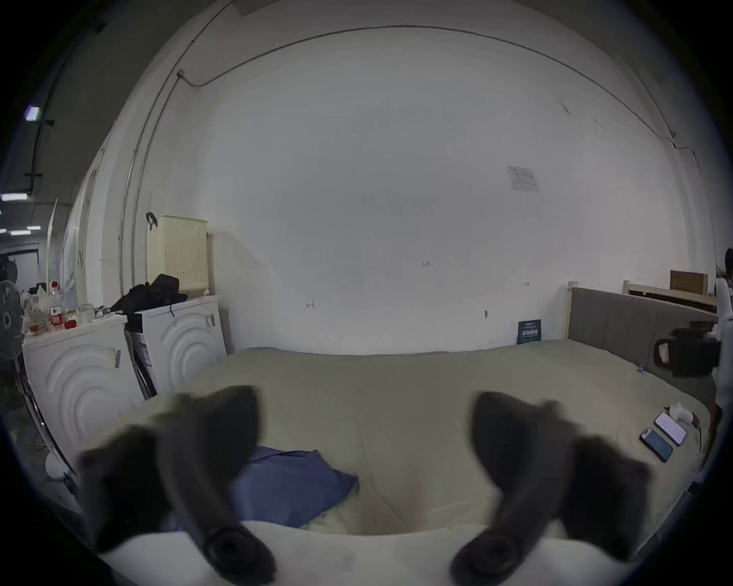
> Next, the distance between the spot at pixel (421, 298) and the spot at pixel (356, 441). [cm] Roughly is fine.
86 cm
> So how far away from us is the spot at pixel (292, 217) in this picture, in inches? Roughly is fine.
47 in
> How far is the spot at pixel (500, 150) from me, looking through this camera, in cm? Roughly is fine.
104 cm
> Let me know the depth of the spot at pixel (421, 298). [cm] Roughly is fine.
117 cm
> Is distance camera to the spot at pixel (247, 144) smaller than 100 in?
yes
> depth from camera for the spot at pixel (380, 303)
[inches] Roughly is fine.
47 in
